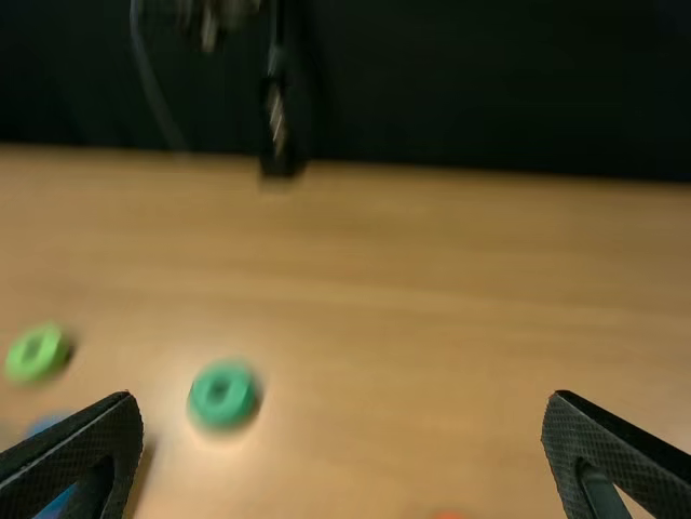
1. Depth of point (288,297) from the viewer in millimetres?
~449 millimeters
2. Point (409,298) is how far from the camera in millimetres?
~439 millimeters
3. How far is point (633,211) from where the picture was taken in millimetres?
~514 millimeters
4. Estimate depth: point (627,130). I need it in millimetres.
~579 millimeters
5. i need the depth for point (279,426)
I need it in millimetres.
~353 millimeters
6. For the log: distance between point (69,98) and point (627,130) in millimetres?
~868 millimeters
7. Point (58,311) or point (69,98): which one is nearer the camera?
Point (58,311)
